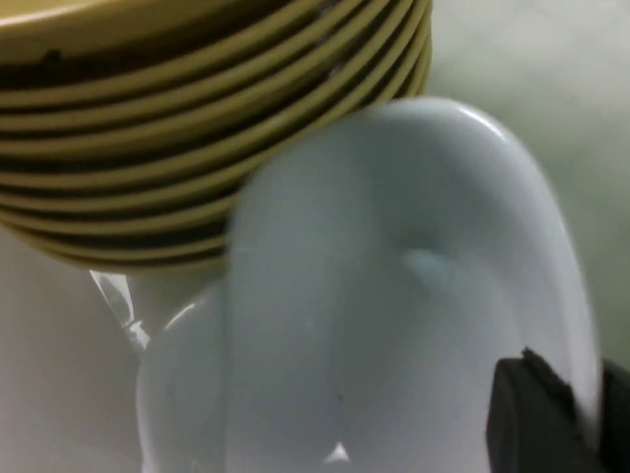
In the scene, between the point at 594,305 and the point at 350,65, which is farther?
the point at 594,305

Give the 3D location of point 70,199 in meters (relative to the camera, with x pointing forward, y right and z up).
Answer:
(0.206, -0.083, 0.013)

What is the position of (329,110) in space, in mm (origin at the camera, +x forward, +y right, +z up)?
(203, 5, 43)

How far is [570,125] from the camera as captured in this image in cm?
34.5

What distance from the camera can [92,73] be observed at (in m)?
0.167

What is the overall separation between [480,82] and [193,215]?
23.2 cm

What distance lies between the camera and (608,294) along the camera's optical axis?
0.960 ft

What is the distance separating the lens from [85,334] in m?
0.344

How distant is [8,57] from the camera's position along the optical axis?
15.7cm

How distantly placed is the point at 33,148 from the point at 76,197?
2.6 centimetres

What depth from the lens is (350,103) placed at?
20.2 cm

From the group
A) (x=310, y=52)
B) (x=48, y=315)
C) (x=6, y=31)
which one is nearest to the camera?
(x=6, y=31)

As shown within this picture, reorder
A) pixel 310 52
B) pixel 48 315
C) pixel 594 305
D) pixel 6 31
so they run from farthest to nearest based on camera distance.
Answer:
pixel 48 315 > pixel 594 305 > pixel 310 52 > pixel 6 31

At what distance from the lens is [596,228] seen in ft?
1.019

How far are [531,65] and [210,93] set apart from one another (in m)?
0.262

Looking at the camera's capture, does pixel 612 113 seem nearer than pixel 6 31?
No

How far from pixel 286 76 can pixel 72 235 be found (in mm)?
104

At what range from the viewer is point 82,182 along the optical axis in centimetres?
20.0

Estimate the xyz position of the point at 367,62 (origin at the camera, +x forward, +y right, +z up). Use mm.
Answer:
(202, 18, 59)

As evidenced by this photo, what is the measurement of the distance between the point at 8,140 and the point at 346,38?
10.6 cm

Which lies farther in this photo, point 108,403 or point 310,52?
point 108,403

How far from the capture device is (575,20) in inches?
15.11

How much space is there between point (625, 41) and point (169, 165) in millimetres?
307
